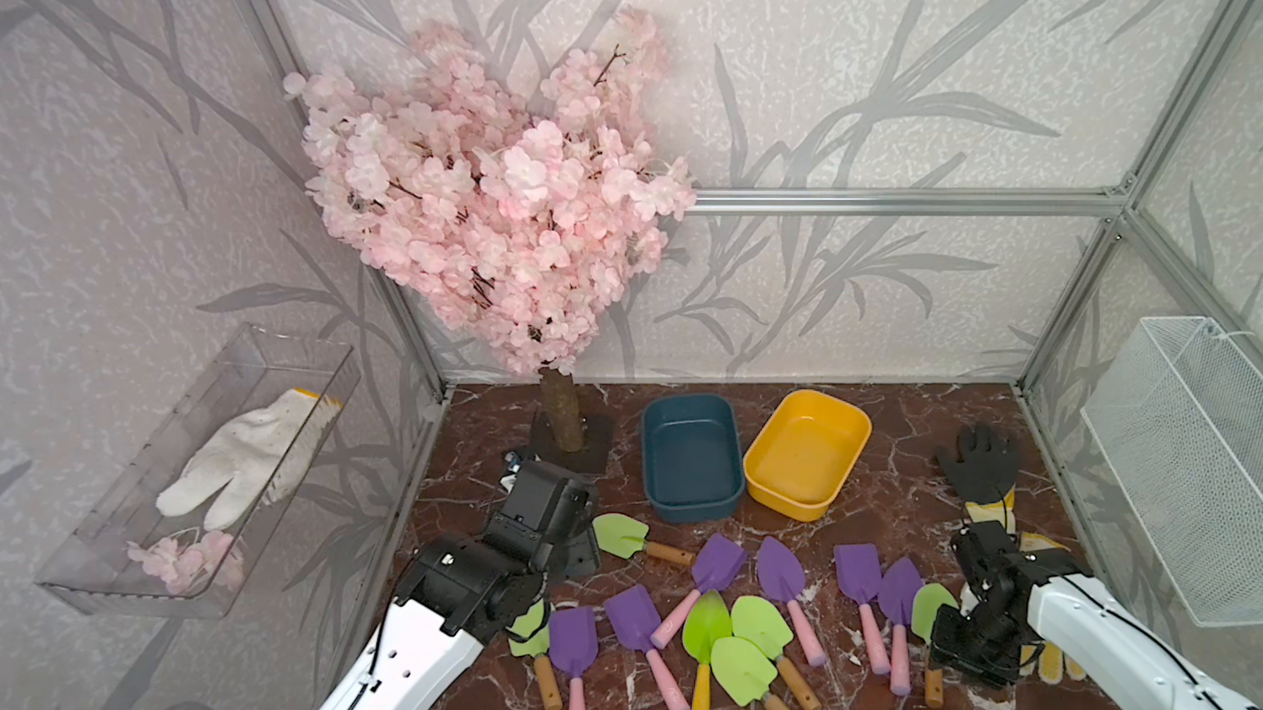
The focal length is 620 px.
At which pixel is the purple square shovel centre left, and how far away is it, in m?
(635, 622), 0.910 m
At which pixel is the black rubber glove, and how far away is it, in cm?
(990, 459), 109.4 cm
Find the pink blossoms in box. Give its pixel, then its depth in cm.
(180, 569), 59.8 cm
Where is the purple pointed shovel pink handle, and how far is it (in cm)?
(782, 574), 96.3 cm
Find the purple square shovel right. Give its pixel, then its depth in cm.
(857, 567), 95.6 cm
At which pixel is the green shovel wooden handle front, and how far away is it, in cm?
(748, 677), 86.7 cm
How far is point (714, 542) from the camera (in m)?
0.99
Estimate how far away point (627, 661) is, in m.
0.88
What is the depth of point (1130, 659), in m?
0.50
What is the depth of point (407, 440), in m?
1.18
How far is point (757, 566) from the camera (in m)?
0.98
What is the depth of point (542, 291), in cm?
80.8
